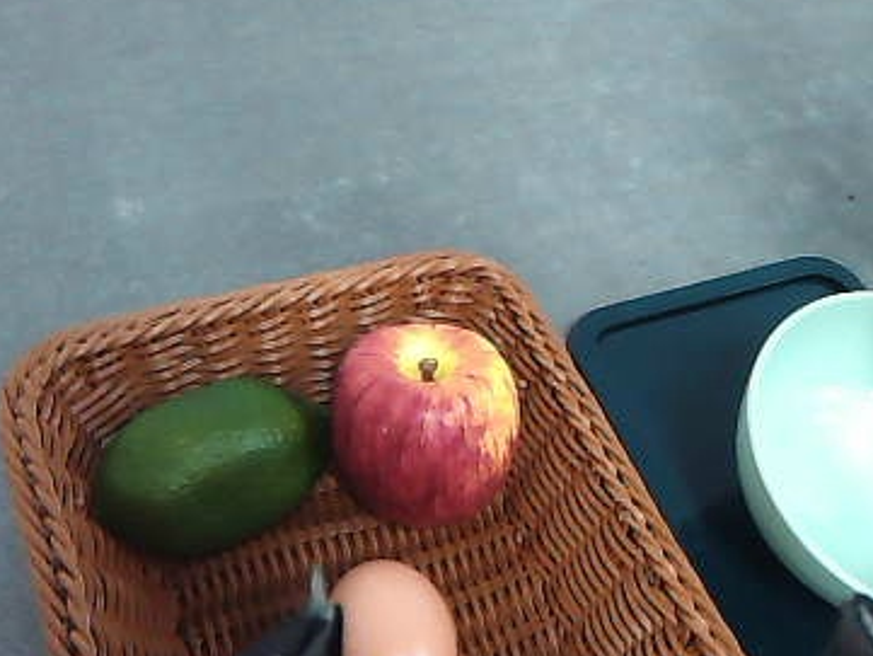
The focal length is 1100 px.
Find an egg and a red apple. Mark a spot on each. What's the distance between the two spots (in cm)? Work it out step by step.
Egg: pixel (402, 635), depth ≈ 36.5 cm
Red apple: pixel (421, 388), depth ≈ 39.0 cm
Difference across the image ≈ 8.1 cm
Depth difference = 39.0 − 36.5 = 2.5 cm
Total distance = √(difference across the image² + depth difference²) = √(8.1² + 2.5²) = 8.5 cm
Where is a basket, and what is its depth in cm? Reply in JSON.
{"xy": [574, 589], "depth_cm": 41.6}
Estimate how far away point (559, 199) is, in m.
0.59
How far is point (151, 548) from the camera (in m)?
0.39
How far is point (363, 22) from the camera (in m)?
0.66
